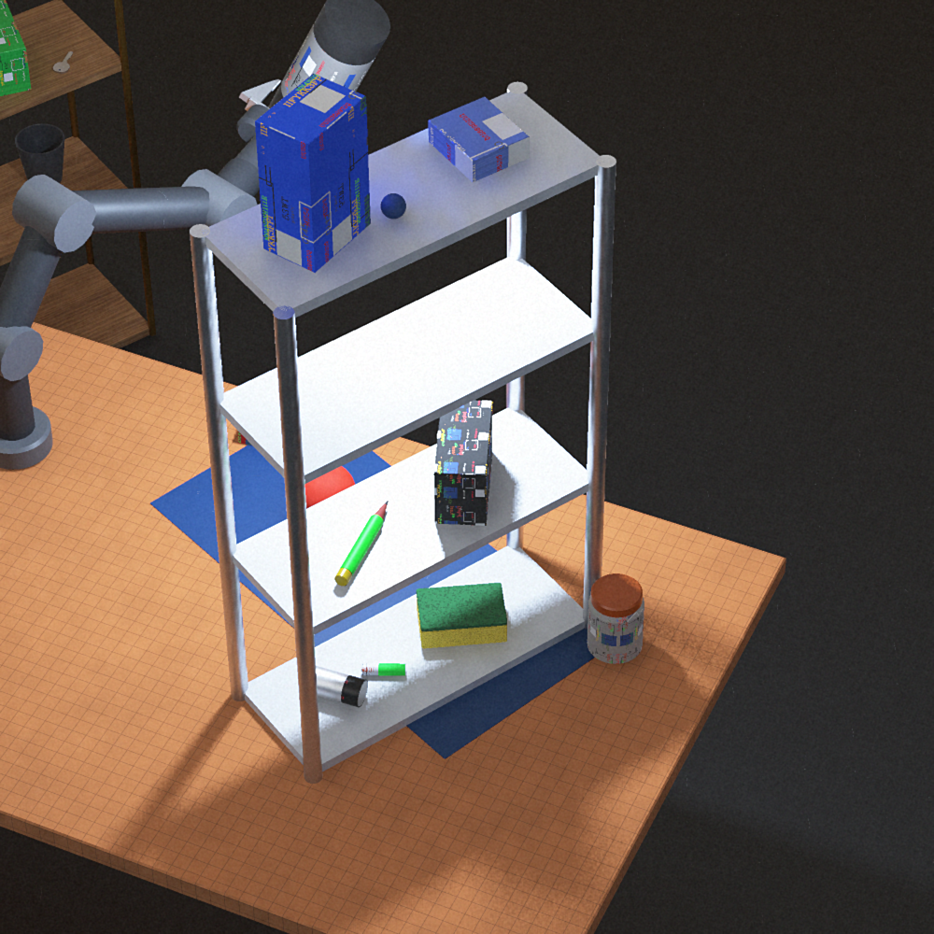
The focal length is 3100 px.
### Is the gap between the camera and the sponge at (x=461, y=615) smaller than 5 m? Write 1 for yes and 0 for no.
1

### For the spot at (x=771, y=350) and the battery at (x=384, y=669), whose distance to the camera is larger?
The spot at (x=771, y=350)

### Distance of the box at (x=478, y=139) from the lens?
Approximately 3.12 m

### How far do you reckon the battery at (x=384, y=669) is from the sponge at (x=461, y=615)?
Approximately 0.11 m

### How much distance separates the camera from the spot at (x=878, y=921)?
Approximately 4.08 m

